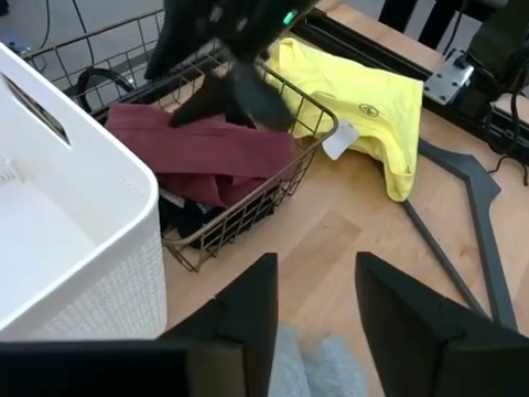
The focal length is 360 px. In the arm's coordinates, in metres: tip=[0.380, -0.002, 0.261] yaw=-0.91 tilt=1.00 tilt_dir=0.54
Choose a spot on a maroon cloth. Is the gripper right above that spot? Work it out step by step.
Maroon cloth: at (202, 154)
Where the gripper would land: (238, 396)
Offset right in the image ≈ -0.061 m
Offset up in the image ≈ 0.212 m
Image right, in the arm's axes = (cos(yaw), sin(yaw)) = (cos(-0.91), sin(-0.91)) = (0.614, -0.790)
Image up, in the arm's axes = (-sin(yaw), cos(yaw)) = (0.790, 0.614)
Move = offset right · image right + offset up · image up = -0.061 · (0.614, -0.790) + 0.212 · (0.790, 0.614) = (0.130, 0.178) m
Goal = tip + move = (0.380, -0.002) + (0.130, 0.178) = (0.510, 0.176) m
Length of the move = √(0.130² + 0.178²) = 0.220 m
Lined up (within 0.02 m)? 0.220 ≥ 0.02, so no
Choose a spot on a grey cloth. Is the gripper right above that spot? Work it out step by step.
Grey cloth: at (309, 363)
Where the gripper would land: (238, 396)
Offset right in the image ≈ 0.058 m
Offset up in the image ≈ 0.024 m
Image right, in the arm's axes = (cos(yaw), sin(yaw)) = (cos(-0.91), sin(-0.91)) = (0.614, -0.790)
Image up, in the arm's axes = (-sin(yaw), cos(yaw)) = (0.790, 0.614)
Move = offset right · image right + offset up · image up = 0.058 · (0.614, -0.790) + 0.024 · (0.790, 0.614) = (0.055, -0.031) m
Goal = tip + move = (0.380, -0.002) + (0.055, -0.031) = (0.435, -0.033) m
Length of the move = √(0.055² + (-0.031)²) = 0.063 m
Lined up (within 0.02 m)? 0.063 ≥ 0.02, so no
